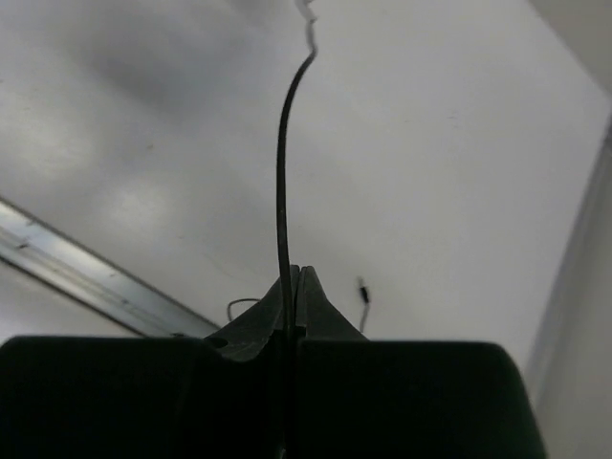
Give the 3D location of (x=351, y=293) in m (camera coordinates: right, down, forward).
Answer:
(0.044, 0.078, 0.443)

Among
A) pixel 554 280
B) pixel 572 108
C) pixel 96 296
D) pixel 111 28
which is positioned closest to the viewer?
pixel 96 296

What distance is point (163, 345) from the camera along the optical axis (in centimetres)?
3.4

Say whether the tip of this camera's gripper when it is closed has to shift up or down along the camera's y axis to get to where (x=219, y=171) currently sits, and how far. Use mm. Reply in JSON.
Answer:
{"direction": "up", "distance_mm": 77}

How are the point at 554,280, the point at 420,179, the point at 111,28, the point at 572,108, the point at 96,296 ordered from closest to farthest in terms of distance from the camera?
the point at 96,296 → the point at 111,28 → the point at 420,179 → the point at 554,280 → the point at 572,108

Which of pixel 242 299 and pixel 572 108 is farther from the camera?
pixel 572 108

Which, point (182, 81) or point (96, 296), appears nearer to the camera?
point (96, 296)

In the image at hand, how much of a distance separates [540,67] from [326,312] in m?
0.717

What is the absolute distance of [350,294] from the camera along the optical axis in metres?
0.442

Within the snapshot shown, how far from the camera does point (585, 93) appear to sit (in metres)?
0.673

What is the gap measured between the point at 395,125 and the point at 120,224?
34.8 centimetres

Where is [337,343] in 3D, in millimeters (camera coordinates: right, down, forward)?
(2, 11, 34)

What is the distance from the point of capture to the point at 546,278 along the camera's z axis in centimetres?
58.3

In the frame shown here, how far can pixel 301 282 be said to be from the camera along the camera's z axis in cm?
12.3

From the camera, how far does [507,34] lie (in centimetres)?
60.3

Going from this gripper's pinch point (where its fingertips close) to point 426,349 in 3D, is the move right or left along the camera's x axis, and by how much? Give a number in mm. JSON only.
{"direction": "right", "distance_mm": 16}

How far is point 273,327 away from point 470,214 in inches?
19.82

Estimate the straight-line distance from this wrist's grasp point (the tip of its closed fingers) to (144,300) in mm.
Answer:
265

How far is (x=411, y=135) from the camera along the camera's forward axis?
50.3 cm

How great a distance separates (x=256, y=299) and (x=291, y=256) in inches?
2.35

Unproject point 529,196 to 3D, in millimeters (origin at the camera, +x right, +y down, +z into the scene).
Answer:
(337, -47, 585)

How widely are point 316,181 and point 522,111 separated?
39.2cm

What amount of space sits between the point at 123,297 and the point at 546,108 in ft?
2.249

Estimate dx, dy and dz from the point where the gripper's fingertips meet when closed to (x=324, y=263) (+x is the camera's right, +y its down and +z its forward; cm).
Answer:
(1.8, 2.3, 28.3)

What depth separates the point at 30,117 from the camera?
1.094 ft

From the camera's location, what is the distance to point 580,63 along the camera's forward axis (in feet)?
2.193

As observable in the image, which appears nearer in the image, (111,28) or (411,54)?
(111,28)
